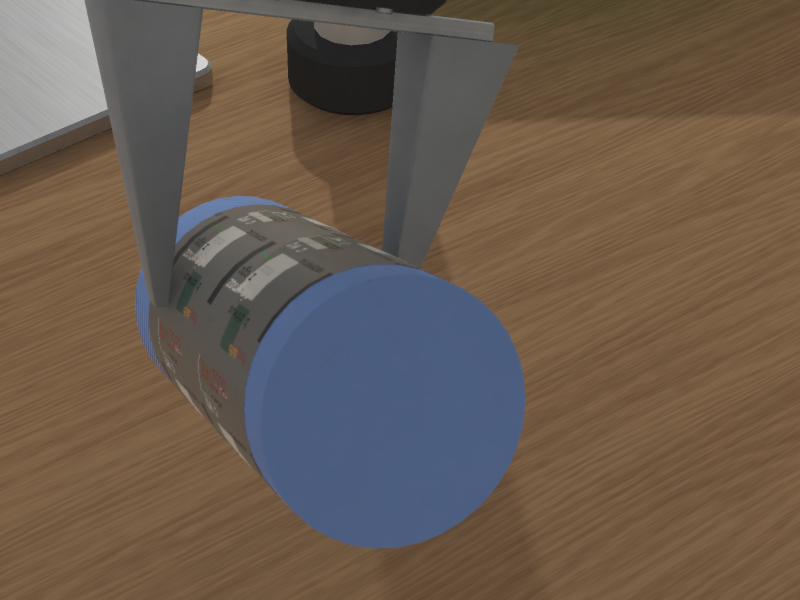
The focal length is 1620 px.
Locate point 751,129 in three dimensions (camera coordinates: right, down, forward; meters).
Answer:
(0.177, -0.086, 0.819)

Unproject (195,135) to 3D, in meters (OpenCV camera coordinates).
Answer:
(-0.102, -0.082, 0.809)

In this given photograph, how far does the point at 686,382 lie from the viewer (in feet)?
2.22

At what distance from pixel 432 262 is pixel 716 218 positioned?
0.14 metres

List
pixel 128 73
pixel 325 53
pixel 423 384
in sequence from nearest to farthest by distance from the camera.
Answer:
pixel 423 384 → pixel 128 73 → pixel 325 53

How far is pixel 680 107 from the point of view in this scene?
0.83 meters

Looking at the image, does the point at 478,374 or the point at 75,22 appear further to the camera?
the point at 75,22

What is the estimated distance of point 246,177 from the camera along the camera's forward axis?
78.3 cm

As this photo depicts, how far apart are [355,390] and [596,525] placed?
0.24 meters

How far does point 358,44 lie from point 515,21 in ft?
0.41

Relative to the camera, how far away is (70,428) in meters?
0.65

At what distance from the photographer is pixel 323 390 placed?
0.39 metres

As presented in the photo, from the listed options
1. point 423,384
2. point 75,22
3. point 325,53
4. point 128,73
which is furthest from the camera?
point 75,22

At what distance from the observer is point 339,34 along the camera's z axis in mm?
808

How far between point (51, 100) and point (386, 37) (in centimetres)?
17.1

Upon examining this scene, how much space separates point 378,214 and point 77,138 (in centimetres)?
15.8

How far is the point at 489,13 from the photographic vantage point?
2.964 feet

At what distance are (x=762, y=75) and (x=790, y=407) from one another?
254 millimetres

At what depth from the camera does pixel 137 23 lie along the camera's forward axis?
0.45m

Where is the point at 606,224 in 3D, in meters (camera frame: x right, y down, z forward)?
(0.096, -0.035, 0.757)

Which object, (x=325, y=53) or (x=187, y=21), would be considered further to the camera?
(x=325, y=53)

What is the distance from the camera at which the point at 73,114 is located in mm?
801

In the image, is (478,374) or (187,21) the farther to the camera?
(187,21)
